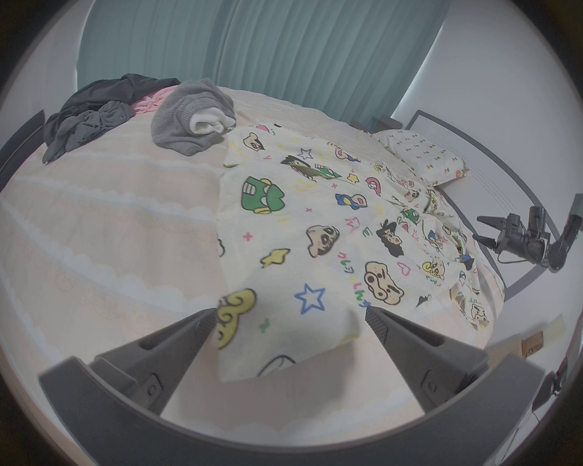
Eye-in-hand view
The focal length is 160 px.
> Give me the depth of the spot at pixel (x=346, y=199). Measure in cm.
20.1
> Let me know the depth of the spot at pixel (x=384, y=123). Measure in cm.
119.6
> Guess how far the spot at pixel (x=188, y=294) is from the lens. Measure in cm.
8.7
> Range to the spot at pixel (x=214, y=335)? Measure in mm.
78
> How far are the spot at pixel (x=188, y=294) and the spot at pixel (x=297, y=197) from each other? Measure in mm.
136
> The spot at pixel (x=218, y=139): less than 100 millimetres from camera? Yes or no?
no
